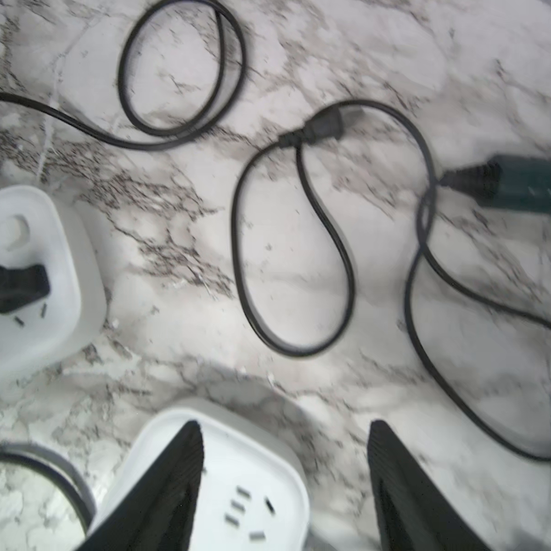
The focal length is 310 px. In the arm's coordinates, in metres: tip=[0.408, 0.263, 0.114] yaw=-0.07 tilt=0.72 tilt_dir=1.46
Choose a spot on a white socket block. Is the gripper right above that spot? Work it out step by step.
White socket block: pixel (13, 228)
Spot straight below the gripper: (283, 398)
Offset right in the image ≈ -0.154 m
Offset up in the image ≈ 0.086 m
Image right, in the arm's axes = (cos(yaw), sin(yaw)) = (cos(-0.07), sin(-0.07)) = (0.998, -0.070)
Image up, in the arm's axes = (-sin(yaw), cos(yaw)) = (0.070, 0.998)
Move = offset right × image right + offset up × image up = -0.154 × (0.998, -0.070) + 0.086 × (0.070, 0.998) = (-0.148, 0.097) m
New position = tip + move = (0.408, 0.263) + (-0.148, 0.097) = (0.260, 0.360) m
Length of the move = √((-0.148)² + 0.097²) = 0.177 m
Lined up (within 0.02 m)? 0.177 ≥ 0.02, so no
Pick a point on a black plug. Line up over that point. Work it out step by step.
Black plug: pixel (334, 119)
Spot straight below the gripper: (283, 398)
Offset right in the image ≈ 0.033 m
Offset up in the image ≈ 0.175 m
Image right, in the arm's axes = (cos(yaw), sin(yaw)) = (cos(-0.07), sin(-0.07)) = (0.998, -0.070)
Image up, in the arm's axes = (-sin(yaw), cos(yaw)) = (0.070, 0.998)
Move = offset right × image right + offset up × image up = 0.033 × (0.998, -0.070) + 0.175 × (0.070, 0.998) = (0.045, 0.172) m
New position = tip + move = (0.408, 0.263) + (0.045, 0.172) = (0.453, 0.435) m
Length of the move = √(0.045² + 0.172²) = 0.178 m
Lined up before moving (within 0.02 m)? 0.178 ≥ 0.02, so no
